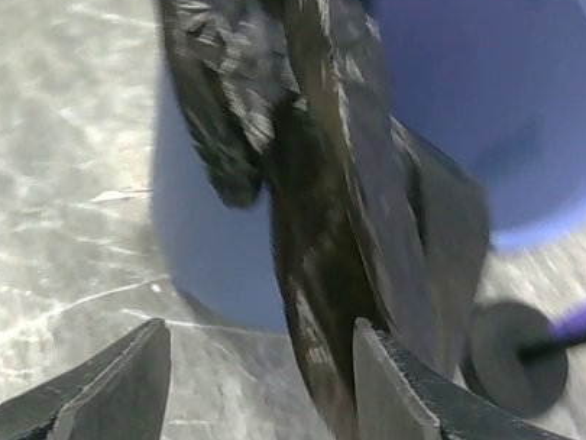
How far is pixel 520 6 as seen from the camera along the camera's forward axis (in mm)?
350

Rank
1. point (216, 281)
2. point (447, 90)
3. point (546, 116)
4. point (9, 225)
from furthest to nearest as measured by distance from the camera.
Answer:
point (9, 225) > point (447, 90) > point (216, 281) > point (546, 116)

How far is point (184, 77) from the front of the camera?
196 mm

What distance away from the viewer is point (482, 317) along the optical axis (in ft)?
1.707

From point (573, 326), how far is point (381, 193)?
38.6 cm

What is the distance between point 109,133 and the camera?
0.495 metres

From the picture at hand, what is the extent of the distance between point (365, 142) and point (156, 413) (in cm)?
9.2

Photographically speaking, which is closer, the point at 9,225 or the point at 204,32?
the point at 204,32

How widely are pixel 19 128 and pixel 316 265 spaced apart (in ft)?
1.293

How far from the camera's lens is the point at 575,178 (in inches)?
11.13

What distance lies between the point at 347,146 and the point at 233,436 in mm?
329

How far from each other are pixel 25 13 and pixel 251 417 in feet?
1.335

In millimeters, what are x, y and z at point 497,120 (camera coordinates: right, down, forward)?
(133, -64, 380)

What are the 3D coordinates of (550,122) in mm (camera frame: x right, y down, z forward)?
(150, -56, 338)

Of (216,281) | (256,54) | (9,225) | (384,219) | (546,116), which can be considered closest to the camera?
(384,219)

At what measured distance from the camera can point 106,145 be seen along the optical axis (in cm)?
49.0

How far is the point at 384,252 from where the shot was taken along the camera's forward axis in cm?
15.6

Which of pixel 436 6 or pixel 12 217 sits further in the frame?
pixel 12 217

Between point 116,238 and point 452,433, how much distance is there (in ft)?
1.373

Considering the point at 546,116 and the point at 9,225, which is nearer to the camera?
the point at 546,116

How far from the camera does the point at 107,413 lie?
96mm

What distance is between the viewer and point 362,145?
0.163m

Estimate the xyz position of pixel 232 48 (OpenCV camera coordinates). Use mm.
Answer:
(-20, -56, 192)
